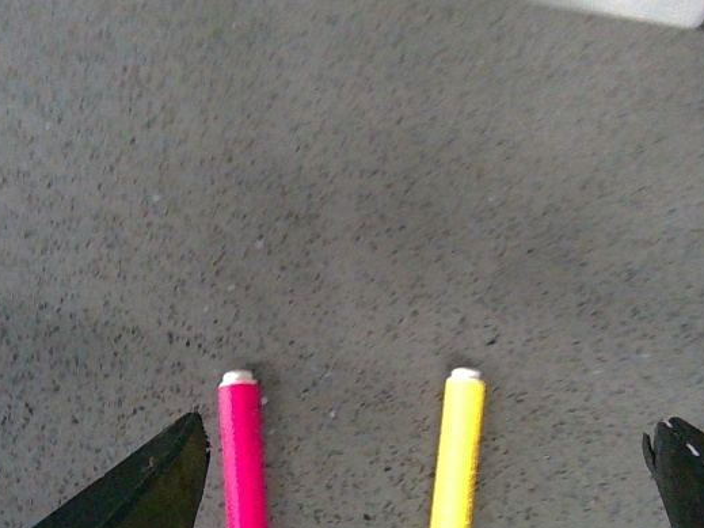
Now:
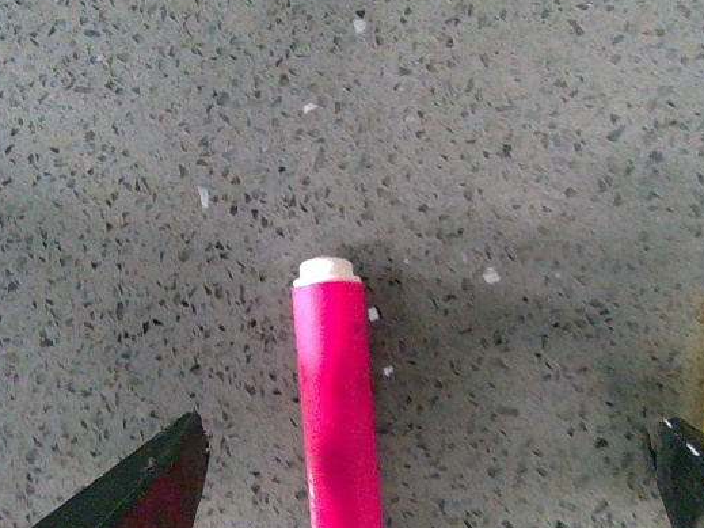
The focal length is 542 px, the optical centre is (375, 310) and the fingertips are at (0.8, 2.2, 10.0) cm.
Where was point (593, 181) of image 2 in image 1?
[382, 326]
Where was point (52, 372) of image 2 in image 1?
[77, 439]
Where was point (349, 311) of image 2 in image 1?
[249, 400]
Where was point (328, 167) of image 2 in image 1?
[241, 320]
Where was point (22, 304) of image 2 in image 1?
[61, 399]
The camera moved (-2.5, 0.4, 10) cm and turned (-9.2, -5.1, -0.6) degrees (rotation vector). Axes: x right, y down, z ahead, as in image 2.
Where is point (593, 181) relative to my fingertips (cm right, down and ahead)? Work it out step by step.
Match in image 1: (382, 326)
Lens distortion: small
Without the rotation = (382, 326) rotated by (9.2, 5.1, 0.6) degrees = (431, 239)
Shift in x = 431 - 593 = -162 px
Pixels from centre = 431 - 375 = 56 px
Depth = (focal length * move right - pixels from centre * move ahead) / shift = (542 * (-2.5) - 56 * 10) / (-162) = (-1355 - 560) / (-162) = -1915 / (-162) = 11.8 cm
Right of the camera = (x - centre x) * depth / focal length = (593 - 375) * 11.8 / 542 = 4.7 cm
Down from the camera = (y - centre y) * depth / focal length = (181 - 310) * 11.8 / 542 = -2.8 cm
From the fingertips = (right, down, depth) - fingertips = (4.7, -2.8, 11.8) - (0.8, 2.2, 10.0) = (3.9, -5.0, 1.8) cm
Between the fingers? no
